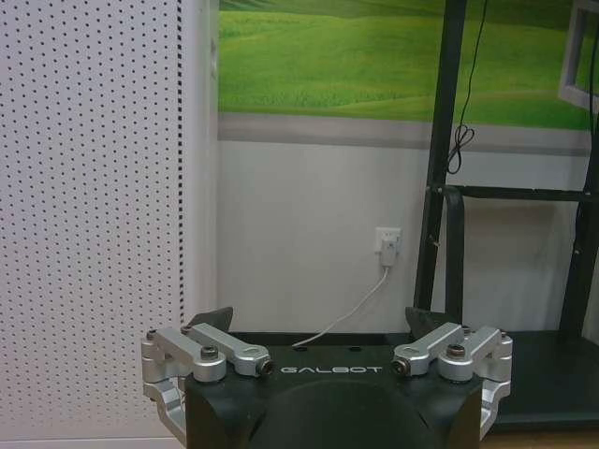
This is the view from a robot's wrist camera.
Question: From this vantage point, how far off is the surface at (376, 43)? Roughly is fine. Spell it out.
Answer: One hundred nine centimetres

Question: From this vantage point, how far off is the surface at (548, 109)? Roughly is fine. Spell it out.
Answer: One hundred sixteen centimetres

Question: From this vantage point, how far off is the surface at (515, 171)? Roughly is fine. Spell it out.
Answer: One hundred nineteen centimetres

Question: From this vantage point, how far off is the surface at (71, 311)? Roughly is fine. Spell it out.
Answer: Sixty-four centimetres

